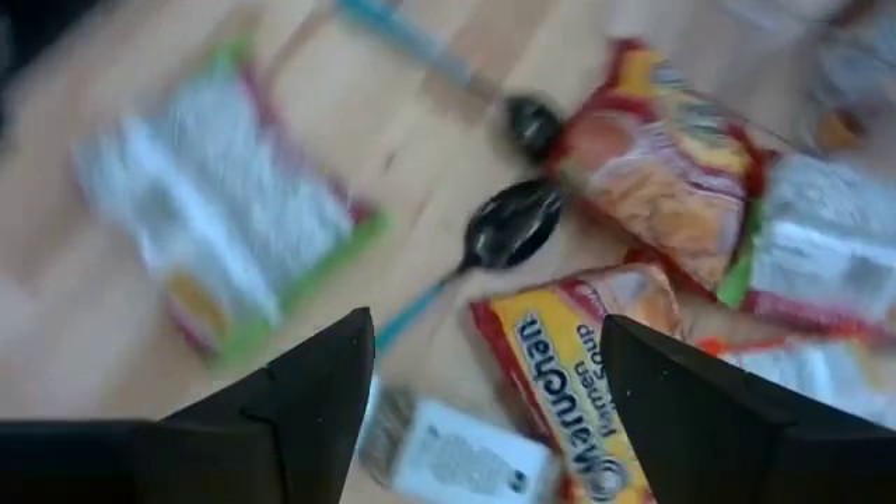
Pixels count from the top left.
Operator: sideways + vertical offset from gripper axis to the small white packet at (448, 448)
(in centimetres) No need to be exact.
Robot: 1 cm to the left, then 10 cm down
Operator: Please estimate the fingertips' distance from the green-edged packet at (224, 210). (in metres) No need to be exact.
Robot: 0.16 m
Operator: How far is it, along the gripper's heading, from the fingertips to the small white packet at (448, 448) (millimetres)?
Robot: 63 mm
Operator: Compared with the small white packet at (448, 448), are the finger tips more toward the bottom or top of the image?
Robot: top
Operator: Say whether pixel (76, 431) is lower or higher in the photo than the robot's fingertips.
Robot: lower
